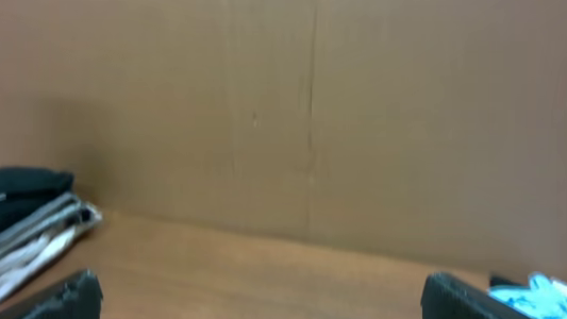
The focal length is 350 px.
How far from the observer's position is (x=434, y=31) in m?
0.503

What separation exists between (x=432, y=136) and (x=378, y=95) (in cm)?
11.0

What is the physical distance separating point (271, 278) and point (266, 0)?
1.515ft

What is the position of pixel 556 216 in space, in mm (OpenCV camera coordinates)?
(436, 91, 577)

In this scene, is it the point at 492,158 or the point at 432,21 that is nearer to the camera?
the point at 432,21

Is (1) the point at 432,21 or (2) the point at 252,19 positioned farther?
(2) the point at 252,19

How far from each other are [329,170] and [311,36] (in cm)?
23.4

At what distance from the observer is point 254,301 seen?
0.560 meters

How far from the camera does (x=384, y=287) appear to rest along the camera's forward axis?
0.593 m

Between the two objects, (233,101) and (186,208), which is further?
(186,208)

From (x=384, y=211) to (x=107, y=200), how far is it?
625mm

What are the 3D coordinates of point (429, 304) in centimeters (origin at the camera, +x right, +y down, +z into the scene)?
(3.9, 3.9, 9.4)

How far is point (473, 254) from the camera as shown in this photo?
636 mm

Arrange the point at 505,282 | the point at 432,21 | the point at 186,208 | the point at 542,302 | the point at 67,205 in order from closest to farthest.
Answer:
the point at 432,21
the point at 542,302
the point at 505,282
the point at 67,205
the point at 186,208

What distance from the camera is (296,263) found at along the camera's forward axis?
648 millimetres

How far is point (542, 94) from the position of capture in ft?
1.671

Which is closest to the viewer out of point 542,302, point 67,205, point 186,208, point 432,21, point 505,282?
point 432,21

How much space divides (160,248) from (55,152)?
0.359 meters

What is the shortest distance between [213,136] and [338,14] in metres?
0.308

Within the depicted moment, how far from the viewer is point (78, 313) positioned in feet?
0.261

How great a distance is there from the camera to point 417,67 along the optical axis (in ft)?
1.735

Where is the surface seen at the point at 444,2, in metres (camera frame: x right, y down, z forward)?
(0.218, -0.214, 0.485)

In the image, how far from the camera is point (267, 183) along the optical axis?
2.212 ft
